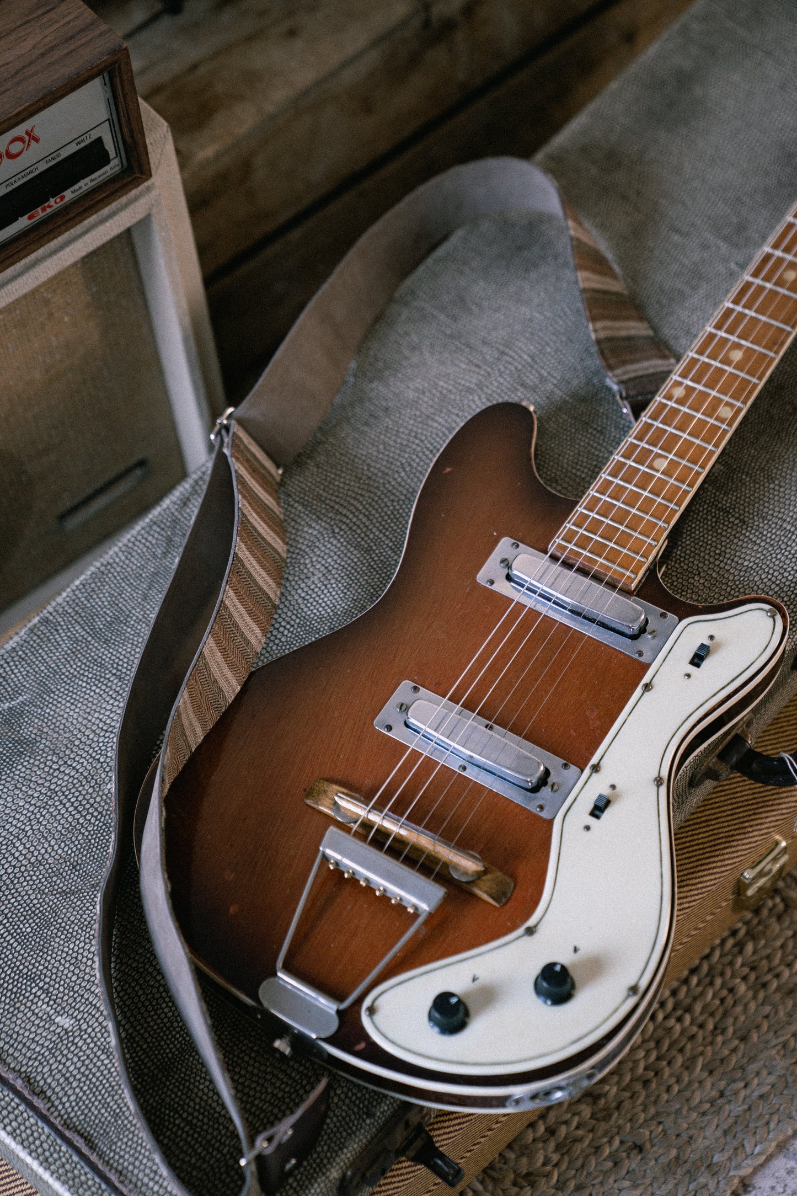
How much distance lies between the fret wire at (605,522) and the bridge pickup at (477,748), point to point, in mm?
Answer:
About 168 millimeters, straight-line.
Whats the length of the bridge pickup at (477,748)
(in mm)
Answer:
107 millimeters or so.
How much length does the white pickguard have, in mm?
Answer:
About 278 millimeters, I think.
